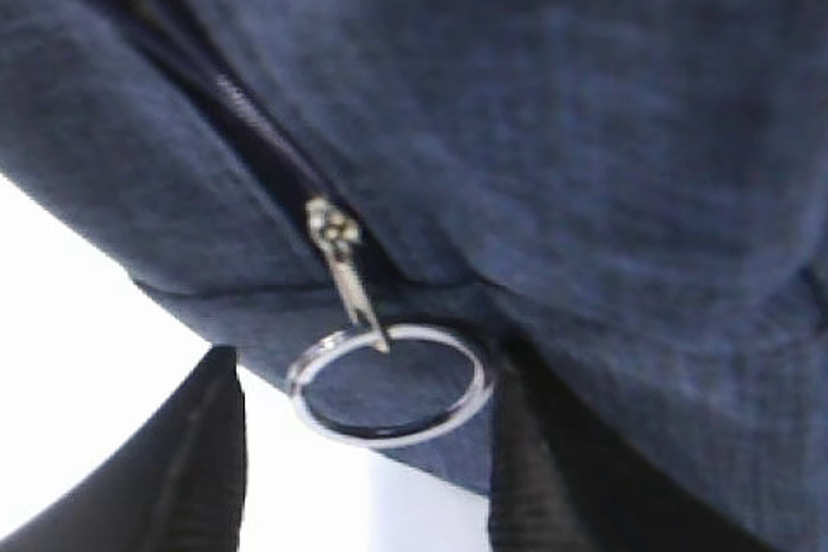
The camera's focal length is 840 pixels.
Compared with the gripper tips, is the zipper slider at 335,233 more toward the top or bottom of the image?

Top.

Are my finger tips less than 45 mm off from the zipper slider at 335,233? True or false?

True.

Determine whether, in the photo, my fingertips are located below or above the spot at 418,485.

Above.

